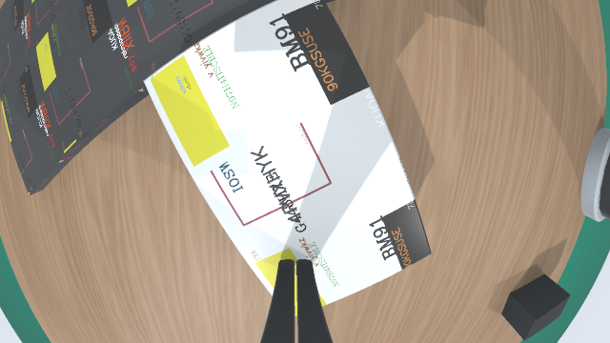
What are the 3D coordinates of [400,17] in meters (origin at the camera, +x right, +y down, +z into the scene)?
(0.045, -0.073, 0.100)

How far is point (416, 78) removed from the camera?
0.352 ft

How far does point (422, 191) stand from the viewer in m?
0.12

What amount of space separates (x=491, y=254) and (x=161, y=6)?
0.23 meters

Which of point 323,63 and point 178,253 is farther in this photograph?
point 178,253

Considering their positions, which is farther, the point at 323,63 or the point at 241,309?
the point at 241,309

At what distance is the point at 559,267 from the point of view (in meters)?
0.15

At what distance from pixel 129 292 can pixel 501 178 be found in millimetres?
251

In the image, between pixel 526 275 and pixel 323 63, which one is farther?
pixel 526 275

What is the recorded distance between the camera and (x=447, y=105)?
111 mm

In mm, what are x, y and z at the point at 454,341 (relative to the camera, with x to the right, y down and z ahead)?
(128, 146, 157)

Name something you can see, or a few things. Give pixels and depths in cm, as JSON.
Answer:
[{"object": "box", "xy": [292, 149], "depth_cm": 7.8}, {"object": "block", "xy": [535, 306], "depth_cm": 12.3}]

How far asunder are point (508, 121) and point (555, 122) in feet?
0.19

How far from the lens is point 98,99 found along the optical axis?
0.09 meters

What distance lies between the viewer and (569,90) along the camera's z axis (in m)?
0.11

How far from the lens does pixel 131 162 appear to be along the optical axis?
0.11m

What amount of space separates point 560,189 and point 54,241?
0.39m

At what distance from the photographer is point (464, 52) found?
0.342 feet
